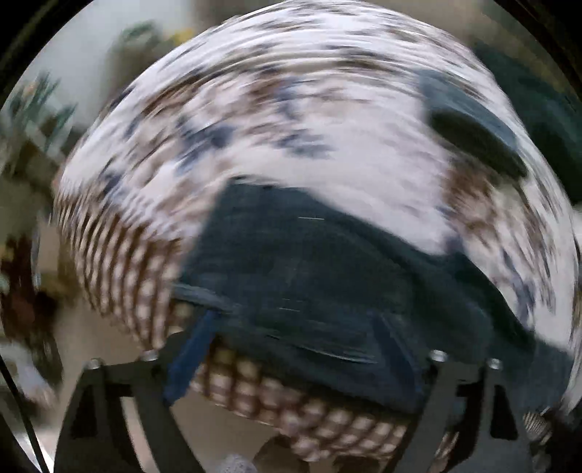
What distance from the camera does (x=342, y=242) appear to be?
261 mm

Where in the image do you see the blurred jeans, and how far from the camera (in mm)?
[326,275], 248 mm

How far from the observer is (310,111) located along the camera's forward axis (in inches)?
14.34

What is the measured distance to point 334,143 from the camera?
0.339m

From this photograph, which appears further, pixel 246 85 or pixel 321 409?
pixel 246 85

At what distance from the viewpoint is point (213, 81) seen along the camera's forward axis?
40.1 centimetres

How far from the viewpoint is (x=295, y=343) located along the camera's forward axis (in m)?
0.226

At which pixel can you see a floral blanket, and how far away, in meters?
[326,127], 0.351 meters

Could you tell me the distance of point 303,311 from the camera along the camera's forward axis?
0.776 feet

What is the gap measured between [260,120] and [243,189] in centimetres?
16.0

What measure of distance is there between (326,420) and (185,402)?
26.27 inches

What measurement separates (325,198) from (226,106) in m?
0.287

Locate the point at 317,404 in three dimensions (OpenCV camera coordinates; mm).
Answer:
(29, 191, 222)

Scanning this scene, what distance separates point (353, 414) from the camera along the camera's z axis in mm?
215

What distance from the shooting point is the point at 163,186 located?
1.012ft

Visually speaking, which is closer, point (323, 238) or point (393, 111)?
point (323, 238)

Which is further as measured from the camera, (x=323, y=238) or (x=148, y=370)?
(x=323, y=238)

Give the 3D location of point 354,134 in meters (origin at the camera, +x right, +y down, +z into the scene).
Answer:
(0.108, -0.198, 0.348)

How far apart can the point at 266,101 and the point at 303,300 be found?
1.239 ft

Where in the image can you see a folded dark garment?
(473, 127)
